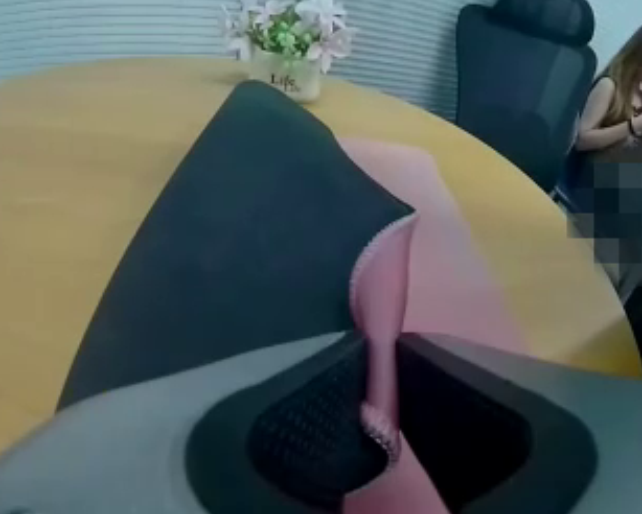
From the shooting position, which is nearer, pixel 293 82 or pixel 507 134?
pixel 293 82

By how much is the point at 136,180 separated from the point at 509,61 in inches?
39.39

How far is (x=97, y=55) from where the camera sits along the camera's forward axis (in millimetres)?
622

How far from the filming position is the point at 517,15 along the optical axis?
625 millimetres

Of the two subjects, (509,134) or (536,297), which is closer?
(536,297)

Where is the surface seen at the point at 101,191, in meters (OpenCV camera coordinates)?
(-0.202, -0.051, 0.263)

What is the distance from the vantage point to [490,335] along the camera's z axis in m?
0.192

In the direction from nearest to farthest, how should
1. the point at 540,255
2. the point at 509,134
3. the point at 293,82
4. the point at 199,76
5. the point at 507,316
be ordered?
the point at 507,316 < the point at 540,255 < the point at 293,82 < the point at 199,76 < the point at 509,134

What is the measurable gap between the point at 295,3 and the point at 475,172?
38.6cm

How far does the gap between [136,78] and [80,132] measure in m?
0.256

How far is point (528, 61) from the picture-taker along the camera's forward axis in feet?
2.332

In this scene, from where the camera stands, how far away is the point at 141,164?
30.2cm

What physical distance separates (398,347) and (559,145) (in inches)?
44.92

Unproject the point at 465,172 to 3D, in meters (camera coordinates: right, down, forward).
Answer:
(0.188, -0.107, 0.372)

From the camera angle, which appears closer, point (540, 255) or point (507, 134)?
point (540, 255)

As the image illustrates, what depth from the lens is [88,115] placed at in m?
0.370

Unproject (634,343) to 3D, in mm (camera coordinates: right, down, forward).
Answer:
(241, 85, 182)

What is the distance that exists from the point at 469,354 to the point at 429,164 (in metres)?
0.332

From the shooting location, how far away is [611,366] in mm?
170

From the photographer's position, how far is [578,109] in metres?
0.770

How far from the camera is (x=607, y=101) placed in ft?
2.612

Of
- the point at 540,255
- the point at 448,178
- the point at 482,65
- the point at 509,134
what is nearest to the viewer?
the point at 540,255

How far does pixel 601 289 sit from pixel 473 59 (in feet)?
2.667
